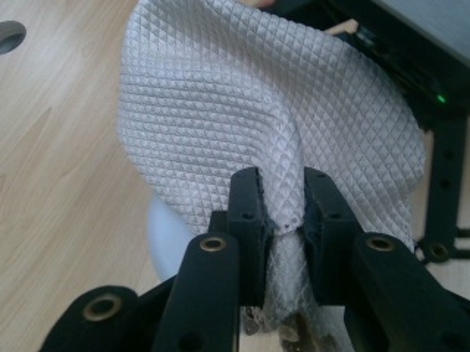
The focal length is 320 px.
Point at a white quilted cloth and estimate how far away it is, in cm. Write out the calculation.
Position in the image: (250, 91)
Edge pixels: (187, 220), (380, 69)
Size in the image = √((380 - 187)² + (220 - 69)²) = 245 px
True size ≈ 9.2 cm
Depth = focal length · true size / size in the image = 320 · 9.2 / 245 = 12.0 cm
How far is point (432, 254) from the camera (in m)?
0.114
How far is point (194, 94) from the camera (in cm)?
12.2
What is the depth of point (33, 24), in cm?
34.1
